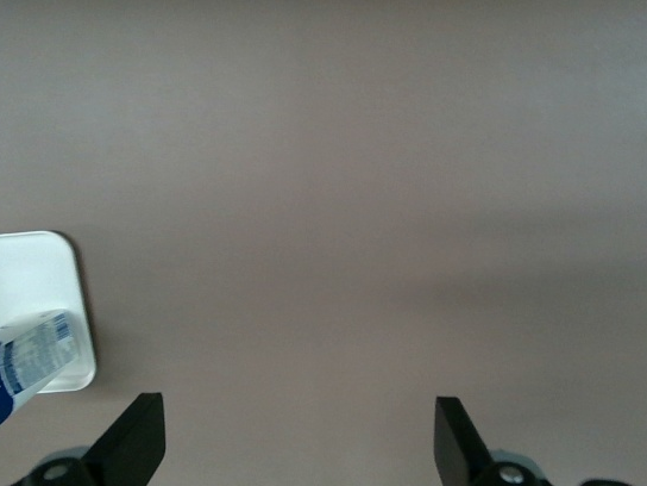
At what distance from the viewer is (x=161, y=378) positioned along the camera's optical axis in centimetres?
63.2

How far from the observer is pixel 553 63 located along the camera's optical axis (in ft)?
1.75

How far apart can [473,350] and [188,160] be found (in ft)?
1.45

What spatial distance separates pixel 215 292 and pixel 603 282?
503 mm

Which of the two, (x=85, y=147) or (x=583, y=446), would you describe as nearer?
(x=85, y=147)

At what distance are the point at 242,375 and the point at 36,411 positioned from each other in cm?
29.8

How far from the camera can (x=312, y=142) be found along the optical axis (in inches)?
22.07

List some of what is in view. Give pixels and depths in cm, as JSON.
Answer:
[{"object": "milk", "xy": [11, 369], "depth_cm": 50.2}]

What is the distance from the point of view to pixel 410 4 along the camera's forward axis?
20.66 inches

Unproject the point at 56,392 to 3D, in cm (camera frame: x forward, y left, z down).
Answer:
(64.2, 37.0, 20.7)

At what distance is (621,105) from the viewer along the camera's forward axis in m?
0.54

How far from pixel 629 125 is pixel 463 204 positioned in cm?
22.0

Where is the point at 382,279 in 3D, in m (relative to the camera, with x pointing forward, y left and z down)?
(0.593, -0.076, 0.047)

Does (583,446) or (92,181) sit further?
(583,446)

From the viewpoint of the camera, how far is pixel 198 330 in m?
0.62

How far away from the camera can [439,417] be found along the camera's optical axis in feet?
0.45

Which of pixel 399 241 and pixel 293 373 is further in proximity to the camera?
pixel 293 373

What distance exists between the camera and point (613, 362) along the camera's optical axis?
0.60 meters
